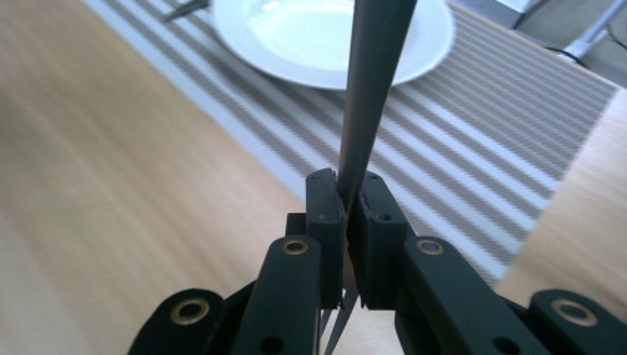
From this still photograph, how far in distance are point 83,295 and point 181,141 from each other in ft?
0.377

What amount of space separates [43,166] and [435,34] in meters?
0.318

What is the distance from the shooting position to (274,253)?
0.218 feet

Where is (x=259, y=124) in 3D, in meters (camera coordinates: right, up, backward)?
(-0.042, 0.041, -0.252)

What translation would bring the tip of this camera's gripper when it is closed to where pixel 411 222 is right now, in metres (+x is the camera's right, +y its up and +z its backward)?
(0.057, -0.024, -0.103)

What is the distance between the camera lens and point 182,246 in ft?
0.649

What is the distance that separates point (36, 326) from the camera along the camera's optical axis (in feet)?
0.558

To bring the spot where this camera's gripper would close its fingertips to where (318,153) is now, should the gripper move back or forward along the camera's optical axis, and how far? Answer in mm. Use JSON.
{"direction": "forward", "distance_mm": 129}

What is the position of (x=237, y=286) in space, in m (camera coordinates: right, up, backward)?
(-0.044, -0.064, -0.187)

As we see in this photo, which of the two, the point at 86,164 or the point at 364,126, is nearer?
the point at 364,126

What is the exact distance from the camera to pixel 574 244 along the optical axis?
8.47 inches

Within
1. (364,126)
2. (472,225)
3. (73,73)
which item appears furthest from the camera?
(73,73)

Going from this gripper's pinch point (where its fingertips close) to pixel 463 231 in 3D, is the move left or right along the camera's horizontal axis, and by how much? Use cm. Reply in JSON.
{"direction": "right", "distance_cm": 9.2}

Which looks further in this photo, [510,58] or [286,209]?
[510,58]

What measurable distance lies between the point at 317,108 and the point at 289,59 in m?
0.055

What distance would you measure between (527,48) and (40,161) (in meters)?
0.441

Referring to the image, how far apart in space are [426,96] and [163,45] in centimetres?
24.3

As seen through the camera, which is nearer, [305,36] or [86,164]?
[86,164]

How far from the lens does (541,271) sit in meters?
0.204

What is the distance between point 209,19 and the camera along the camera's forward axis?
31.8 centimetres

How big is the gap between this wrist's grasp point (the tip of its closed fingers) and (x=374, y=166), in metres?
0.132

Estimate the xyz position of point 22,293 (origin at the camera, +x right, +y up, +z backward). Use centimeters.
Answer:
(-16.1, -6.5, -17.8)

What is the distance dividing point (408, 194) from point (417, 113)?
81mm

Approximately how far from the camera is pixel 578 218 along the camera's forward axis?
0.742 ft

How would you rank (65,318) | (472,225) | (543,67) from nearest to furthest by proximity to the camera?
(65,318) < (472,225) < (543,67)

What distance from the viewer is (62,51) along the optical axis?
28.4 centimetres

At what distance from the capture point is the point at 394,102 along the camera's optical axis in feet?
0.900
